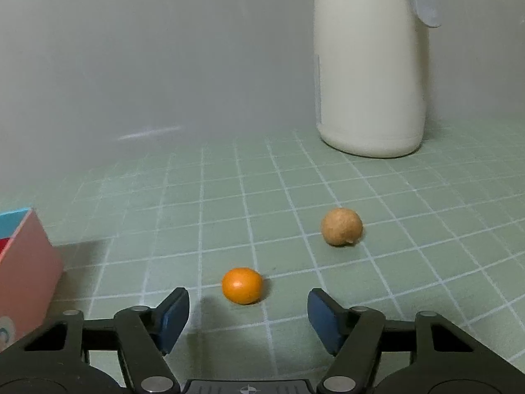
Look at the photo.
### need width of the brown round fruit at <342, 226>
Close to 1.1 inches.

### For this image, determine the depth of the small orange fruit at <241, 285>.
About 6.7 inches from the camera.

